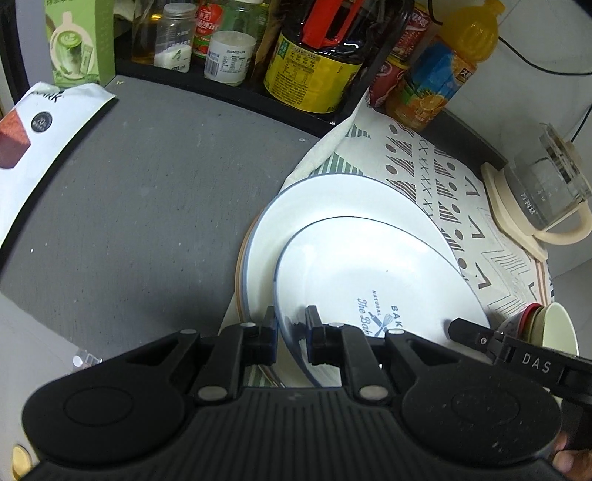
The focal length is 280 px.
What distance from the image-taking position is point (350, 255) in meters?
0.211

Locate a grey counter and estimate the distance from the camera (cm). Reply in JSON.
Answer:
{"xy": [147, 192], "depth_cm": 21.8}

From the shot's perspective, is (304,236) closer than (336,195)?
Yes

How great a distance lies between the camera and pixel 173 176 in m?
0.233

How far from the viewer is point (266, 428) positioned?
48mm

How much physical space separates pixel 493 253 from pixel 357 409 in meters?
0.419

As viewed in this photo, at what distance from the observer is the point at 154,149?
23.7 cm

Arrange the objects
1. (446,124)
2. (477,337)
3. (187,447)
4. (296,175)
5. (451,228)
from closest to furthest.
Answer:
(187,447) < (477,337) < (296,175) < (451,228) < (446,124)

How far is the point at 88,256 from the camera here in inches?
7.05

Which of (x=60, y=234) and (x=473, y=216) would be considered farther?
(x=473, y=216)

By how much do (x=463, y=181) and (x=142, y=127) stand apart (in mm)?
470

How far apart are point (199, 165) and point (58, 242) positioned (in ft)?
0.503

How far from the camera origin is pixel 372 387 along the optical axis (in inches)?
2.43

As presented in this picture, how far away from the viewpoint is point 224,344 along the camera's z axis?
0.086 meters

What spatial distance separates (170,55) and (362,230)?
0.982 feet

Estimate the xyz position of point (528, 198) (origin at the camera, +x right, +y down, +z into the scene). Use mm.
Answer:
(399, -83, 336)

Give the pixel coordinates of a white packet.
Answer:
(33, 125)

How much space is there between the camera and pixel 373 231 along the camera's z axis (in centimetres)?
22.0

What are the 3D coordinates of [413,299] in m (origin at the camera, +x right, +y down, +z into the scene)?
(0.097, 0.043, 0.206)
